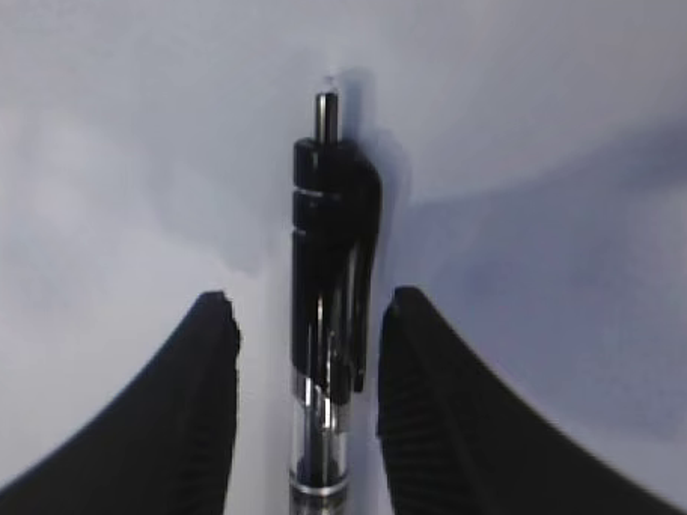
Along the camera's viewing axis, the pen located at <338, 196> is 13 centimeters out.
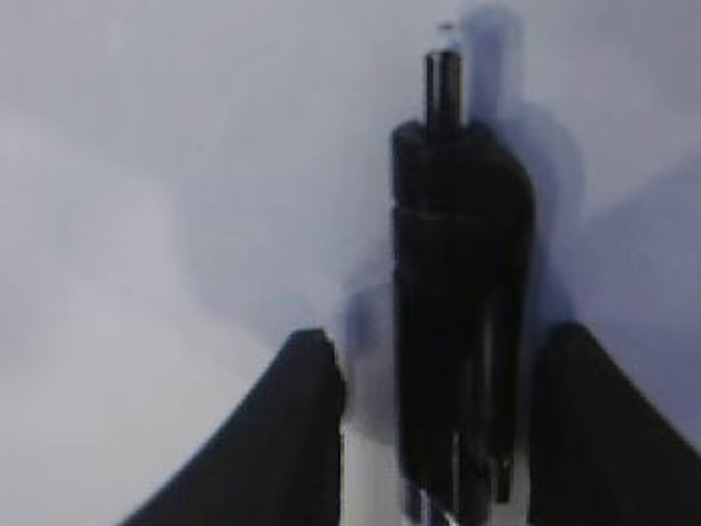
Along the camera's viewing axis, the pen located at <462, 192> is 11 centimeters out.
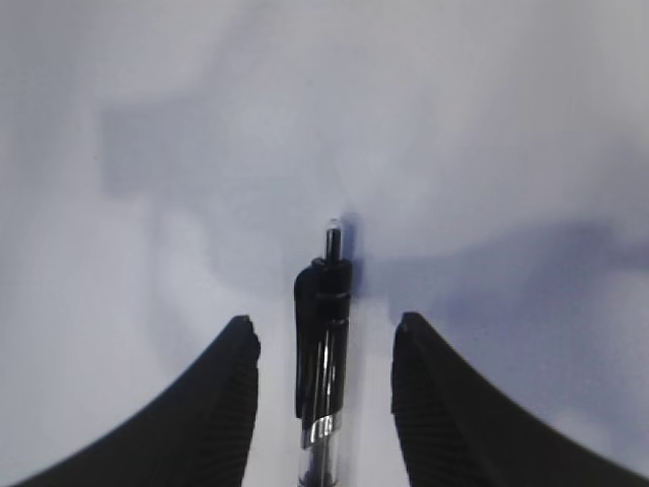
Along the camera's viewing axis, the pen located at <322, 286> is 13 centimeters out.
